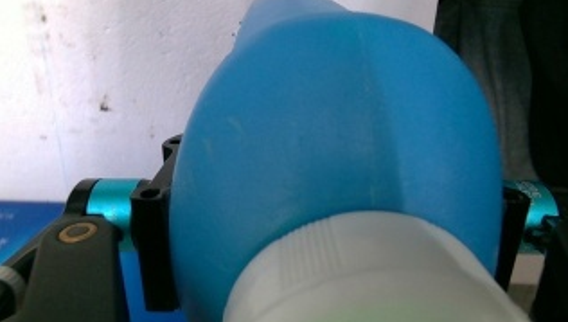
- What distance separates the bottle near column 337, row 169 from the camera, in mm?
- 75 mm.
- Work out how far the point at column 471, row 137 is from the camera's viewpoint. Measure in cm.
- 8.2 cm.
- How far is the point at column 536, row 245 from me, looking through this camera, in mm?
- 98 mm.
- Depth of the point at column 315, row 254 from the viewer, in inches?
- 2.5 in.
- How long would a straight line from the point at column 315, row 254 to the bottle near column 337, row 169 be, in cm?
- 1.8 cm.
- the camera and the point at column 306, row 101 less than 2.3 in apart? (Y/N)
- N.
